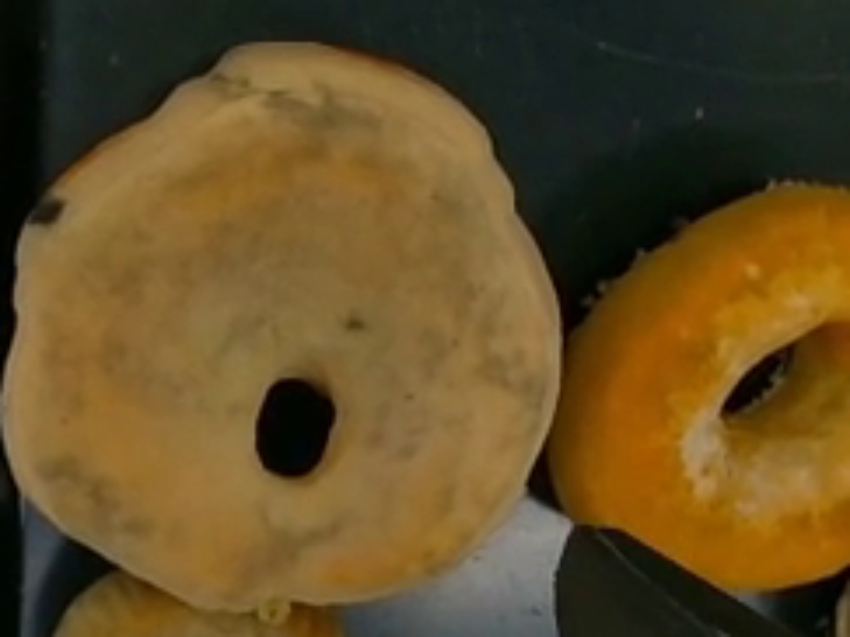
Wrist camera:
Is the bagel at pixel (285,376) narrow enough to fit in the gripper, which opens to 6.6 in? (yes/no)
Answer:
yes
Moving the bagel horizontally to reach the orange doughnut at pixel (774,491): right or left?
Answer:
right
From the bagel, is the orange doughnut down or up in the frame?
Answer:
down
